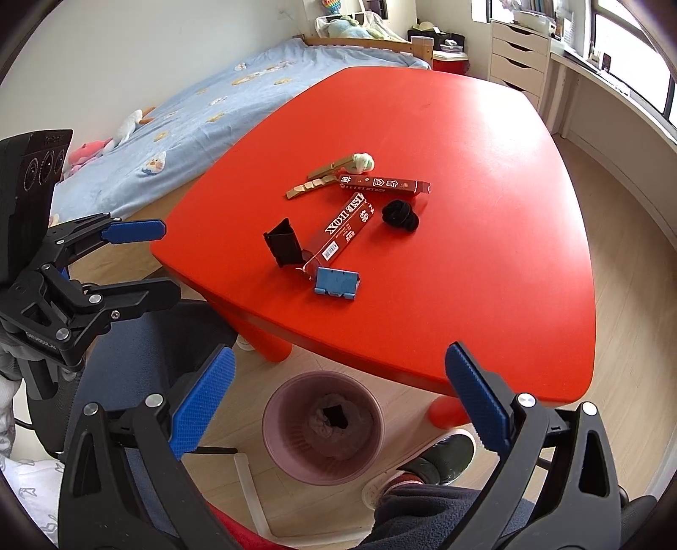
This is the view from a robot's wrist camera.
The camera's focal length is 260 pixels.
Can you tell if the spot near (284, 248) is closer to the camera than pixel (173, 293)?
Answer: No
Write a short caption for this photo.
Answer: Robot grippers wait beside a red table scattered with small bits of litter.
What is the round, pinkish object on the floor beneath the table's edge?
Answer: It is an open waste bin with a bag or some litter inside.
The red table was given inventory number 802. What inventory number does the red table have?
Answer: Number 802
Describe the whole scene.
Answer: A red table with a handful of small items and wrappers on it stands in a bright room with a wooden floor. A bed with blue bedding is on the left, and white drawers and a desk are by the windows on the right. Black gripper jaws with blue pads reach in from the left and the bottom, and a person's legs and shoe can be seen below.
